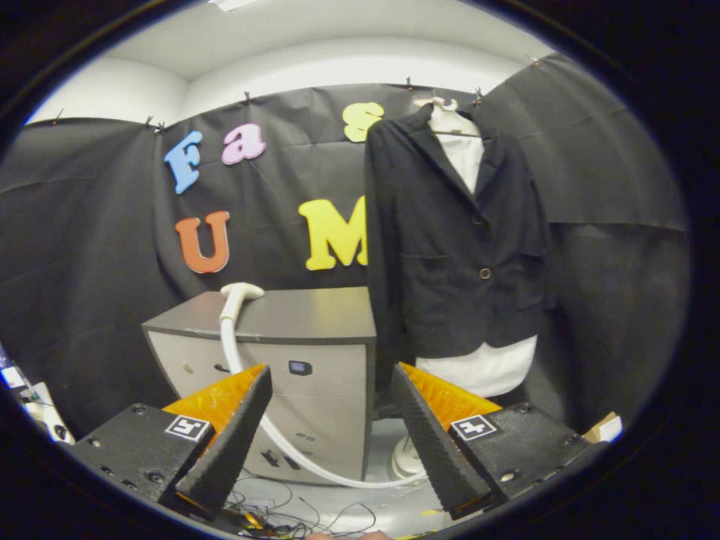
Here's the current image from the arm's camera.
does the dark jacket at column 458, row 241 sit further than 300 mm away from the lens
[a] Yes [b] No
a
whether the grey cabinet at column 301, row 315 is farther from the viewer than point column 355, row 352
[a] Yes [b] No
a
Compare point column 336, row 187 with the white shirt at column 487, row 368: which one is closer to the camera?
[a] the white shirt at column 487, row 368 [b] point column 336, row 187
a
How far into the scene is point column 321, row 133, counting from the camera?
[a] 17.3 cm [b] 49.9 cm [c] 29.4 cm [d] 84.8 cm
d
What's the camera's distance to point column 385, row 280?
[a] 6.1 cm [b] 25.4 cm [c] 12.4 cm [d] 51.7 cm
d
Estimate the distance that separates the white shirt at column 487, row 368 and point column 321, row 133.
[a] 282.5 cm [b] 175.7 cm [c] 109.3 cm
c
